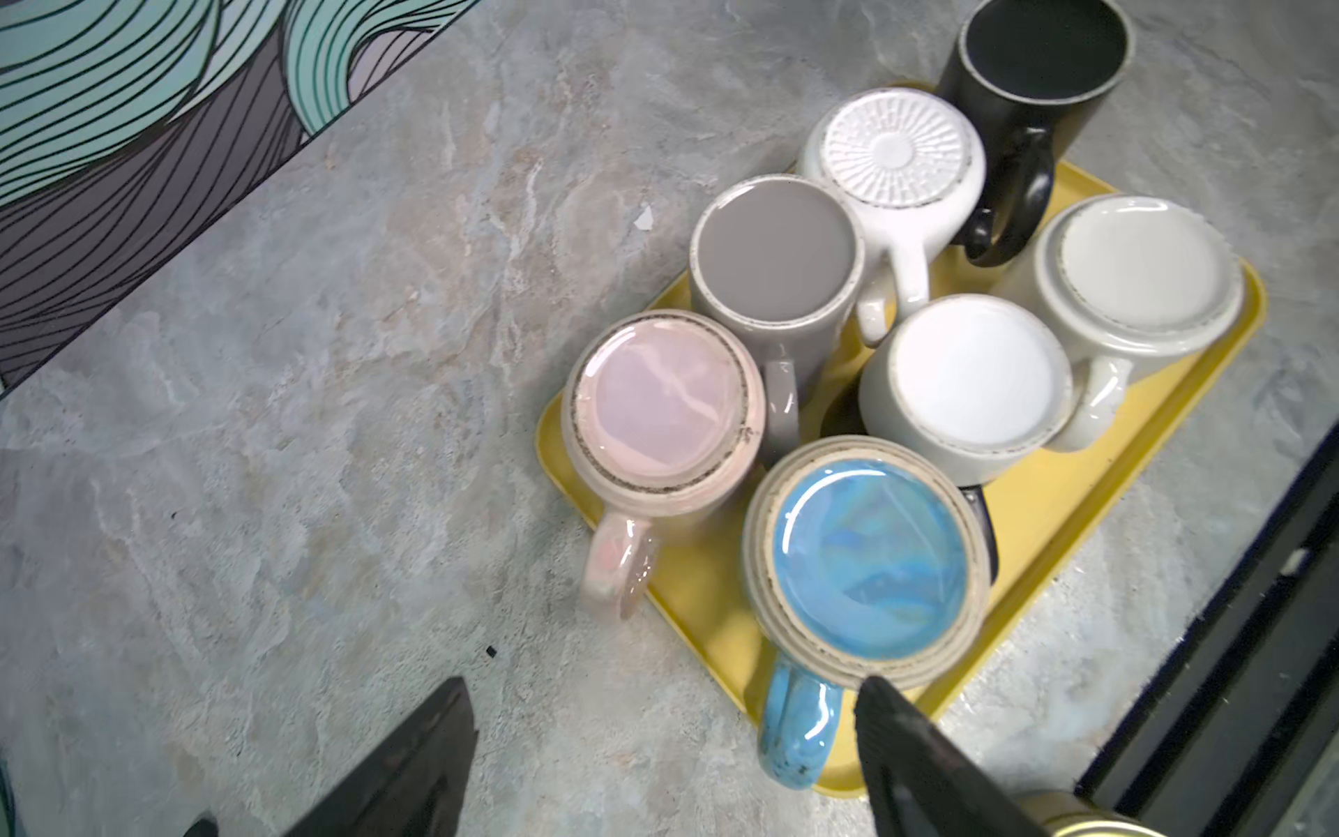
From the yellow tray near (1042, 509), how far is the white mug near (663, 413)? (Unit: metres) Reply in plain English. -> Looks like 0.231 meters.
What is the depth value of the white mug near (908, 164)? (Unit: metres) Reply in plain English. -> 0.239 meters.
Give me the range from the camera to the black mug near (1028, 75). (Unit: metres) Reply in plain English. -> I'd say 0.234 meters.
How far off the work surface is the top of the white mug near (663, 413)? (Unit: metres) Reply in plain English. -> Its top is 0.120 meters up.
